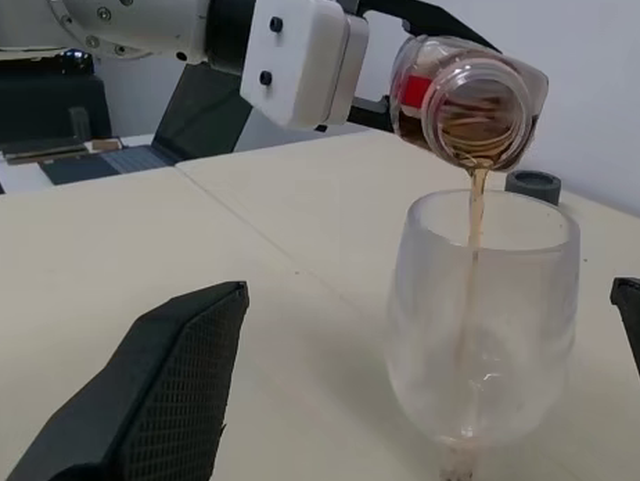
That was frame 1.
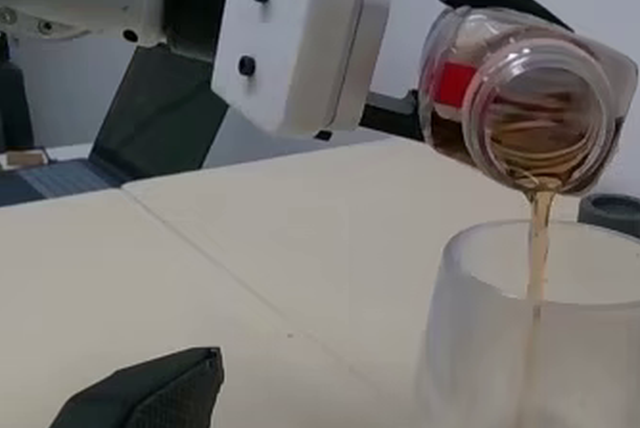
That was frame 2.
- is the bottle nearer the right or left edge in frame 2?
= right
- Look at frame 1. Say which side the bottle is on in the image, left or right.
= right
